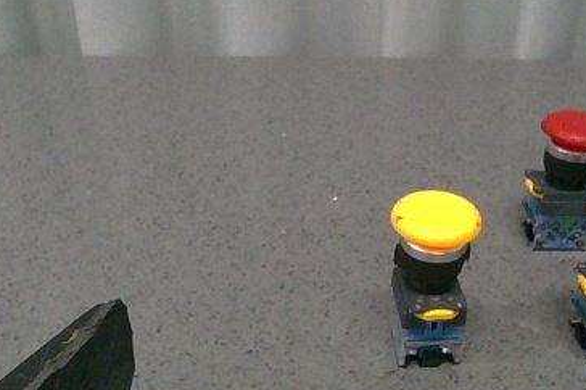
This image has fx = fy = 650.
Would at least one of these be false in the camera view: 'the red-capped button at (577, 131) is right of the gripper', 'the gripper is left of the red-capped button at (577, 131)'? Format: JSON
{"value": "no"}

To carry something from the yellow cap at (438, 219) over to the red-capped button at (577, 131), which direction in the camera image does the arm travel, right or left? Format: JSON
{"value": "right"}

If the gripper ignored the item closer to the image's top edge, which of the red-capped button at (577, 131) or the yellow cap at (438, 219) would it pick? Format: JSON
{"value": "the yellow cap"}

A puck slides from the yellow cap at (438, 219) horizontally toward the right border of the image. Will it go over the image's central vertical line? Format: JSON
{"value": "no"}

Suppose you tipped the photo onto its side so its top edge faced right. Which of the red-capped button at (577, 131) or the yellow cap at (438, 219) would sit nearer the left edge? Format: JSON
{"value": "the yellow cap"}

